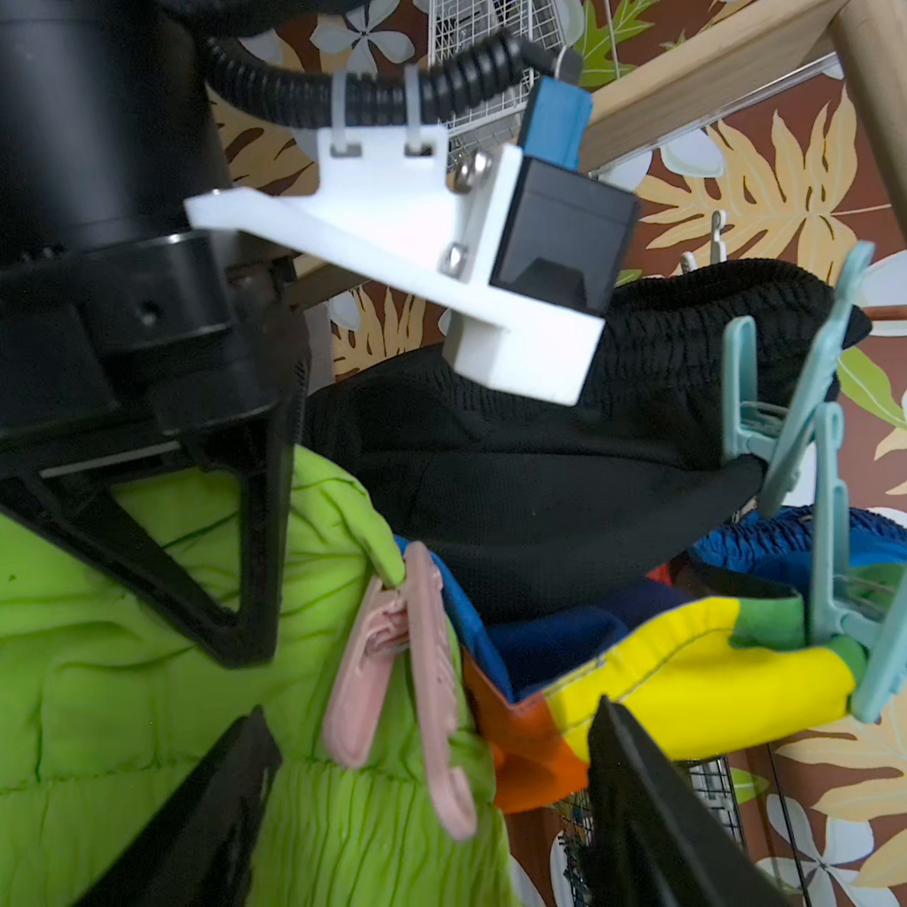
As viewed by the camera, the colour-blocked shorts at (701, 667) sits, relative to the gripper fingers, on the right.
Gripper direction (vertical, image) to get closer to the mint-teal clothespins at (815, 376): up.
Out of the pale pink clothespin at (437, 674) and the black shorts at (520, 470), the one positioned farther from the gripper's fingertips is the black shorts.
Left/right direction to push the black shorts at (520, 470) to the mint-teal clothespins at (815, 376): right.
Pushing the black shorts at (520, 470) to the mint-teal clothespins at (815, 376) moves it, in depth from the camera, closer
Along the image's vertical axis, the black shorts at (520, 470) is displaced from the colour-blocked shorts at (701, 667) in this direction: up.
